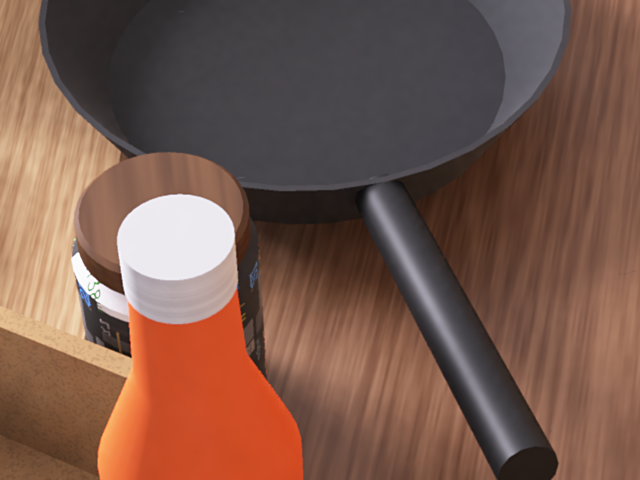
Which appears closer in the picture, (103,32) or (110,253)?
(110,253)

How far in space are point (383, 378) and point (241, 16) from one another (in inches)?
9.05

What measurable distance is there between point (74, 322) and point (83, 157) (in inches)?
3.85

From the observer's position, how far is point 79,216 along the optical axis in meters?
0.636

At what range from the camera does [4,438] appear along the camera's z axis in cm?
70.1

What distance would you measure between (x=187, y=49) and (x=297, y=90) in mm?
60

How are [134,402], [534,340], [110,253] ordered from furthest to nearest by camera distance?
[534,340], [110,253], [134,402]

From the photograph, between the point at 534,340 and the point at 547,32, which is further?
the point at 547,32

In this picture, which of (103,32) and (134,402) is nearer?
(134,402)

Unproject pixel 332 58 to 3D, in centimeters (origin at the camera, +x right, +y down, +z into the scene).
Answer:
(0.6, -8.6, 84.8)

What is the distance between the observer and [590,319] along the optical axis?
74.1 centimetres

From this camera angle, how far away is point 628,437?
0.700 meters

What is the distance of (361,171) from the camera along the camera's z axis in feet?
2.613

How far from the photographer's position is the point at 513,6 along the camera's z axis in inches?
33.43

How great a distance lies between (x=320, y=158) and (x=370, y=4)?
0.109m

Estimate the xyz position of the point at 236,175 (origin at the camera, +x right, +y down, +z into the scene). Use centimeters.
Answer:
(-3.7, -2.9, 79.6)

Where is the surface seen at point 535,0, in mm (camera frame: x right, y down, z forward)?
(100, -111, 834)

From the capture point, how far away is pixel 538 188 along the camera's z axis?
31.23 inches

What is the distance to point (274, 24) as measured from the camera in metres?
0.866

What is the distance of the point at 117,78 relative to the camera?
841mm

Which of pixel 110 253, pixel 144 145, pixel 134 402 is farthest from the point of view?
pixel 144 145

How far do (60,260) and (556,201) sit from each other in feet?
0.712

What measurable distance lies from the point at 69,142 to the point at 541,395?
0.251 metres
